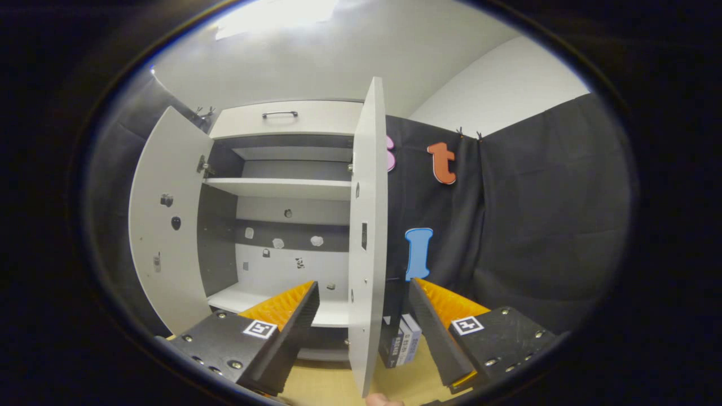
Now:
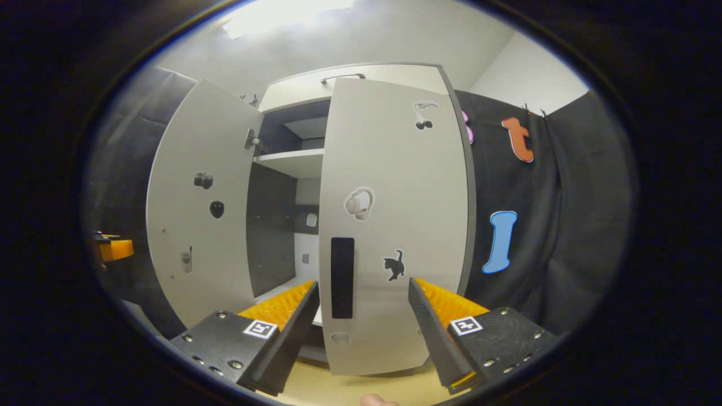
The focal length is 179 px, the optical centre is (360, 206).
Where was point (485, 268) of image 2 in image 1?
[406, 277]
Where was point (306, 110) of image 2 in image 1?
[250, 140]
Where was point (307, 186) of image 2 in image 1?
[246, 203]
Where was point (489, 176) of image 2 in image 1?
[406, 197]
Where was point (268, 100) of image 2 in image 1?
[218, 128]
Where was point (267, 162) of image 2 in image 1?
[214, 183]
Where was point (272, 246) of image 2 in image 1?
[217, 255]
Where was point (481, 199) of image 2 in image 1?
[394, 218]
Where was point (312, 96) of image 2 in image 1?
[255, 130]
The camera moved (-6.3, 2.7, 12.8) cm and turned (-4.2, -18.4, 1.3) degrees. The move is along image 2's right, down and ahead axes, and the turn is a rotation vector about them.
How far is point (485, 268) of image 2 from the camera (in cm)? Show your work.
Same point in image 1: (406, 277)
Lens distortion: too large to triangulate
Estimated depth: about 60.8 cm
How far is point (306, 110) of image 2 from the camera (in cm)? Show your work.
Same point in image 1: (250, 140)
Lens distortion: too large to triangulate
Estimated depth: about 41.4 cm
